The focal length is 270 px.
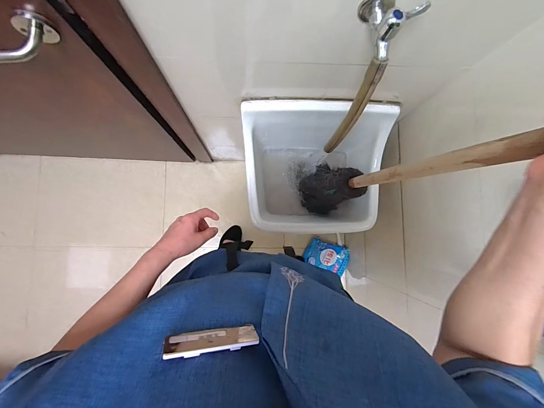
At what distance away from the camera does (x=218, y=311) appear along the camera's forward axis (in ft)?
0.782

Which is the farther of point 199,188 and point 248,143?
point 199,188

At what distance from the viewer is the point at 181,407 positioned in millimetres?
165

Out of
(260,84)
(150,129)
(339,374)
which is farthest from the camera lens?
(150,129)

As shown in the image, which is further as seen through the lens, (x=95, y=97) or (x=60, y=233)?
(x=60, y=233)

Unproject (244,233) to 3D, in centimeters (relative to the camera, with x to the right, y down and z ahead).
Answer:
(-13.3, 14.2, 133.1)

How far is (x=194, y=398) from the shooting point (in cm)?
16.9

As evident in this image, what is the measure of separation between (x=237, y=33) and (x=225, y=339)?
1.135 metres

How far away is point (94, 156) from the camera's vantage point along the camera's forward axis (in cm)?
129.2

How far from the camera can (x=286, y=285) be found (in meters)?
0.257

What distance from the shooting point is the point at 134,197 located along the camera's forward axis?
1386 mm

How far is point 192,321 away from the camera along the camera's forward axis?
226 millimetres

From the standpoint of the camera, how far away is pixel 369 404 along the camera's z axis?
0.623 ft

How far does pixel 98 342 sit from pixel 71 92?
1.132 m

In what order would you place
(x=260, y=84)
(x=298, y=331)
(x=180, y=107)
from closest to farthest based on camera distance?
(x=298, y=331) < (x=180, y=107) < (x=260, y=84)

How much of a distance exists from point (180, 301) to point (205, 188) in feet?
3.718

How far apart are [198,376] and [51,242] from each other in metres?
1.474

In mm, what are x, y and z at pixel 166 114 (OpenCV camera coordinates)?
(-305, -259, 789)

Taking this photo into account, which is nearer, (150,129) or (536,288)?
(536,288)

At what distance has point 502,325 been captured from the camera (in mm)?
254

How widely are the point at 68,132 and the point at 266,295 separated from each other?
1277 millimetres

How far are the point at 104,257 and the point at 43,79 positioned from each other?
0.830 m

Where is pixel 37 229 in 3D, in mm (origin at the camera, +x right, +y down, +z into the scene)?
(-1064, 115, 1234)
